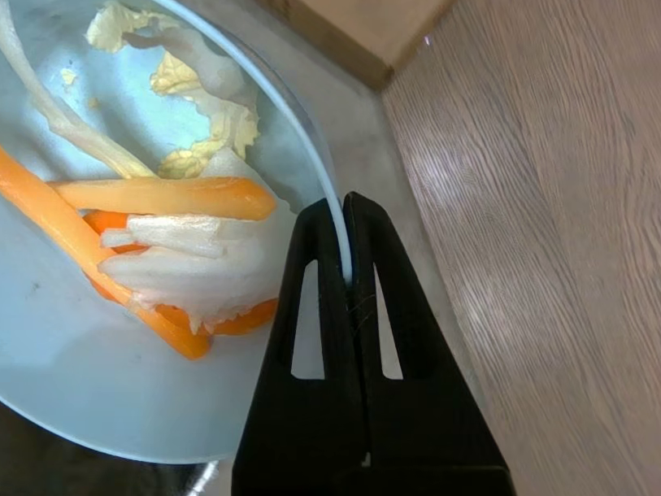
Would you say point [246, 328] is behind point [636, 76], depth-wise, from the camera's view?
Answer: No
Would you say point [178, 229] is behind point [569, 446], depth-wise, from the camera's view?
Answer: No
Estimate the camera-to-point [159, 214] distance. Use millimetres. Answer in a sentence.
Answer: From the lens, point [159, 214] is about 132 millimeters away.
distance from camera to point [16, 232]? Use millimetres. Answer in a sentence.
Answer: The range from the camera to point [16, 232] is 148 millimeters.
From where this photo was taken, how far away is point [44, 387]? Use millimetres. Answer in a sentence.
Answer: The distance between the lens and point [44, 387] is 141 millimeters.
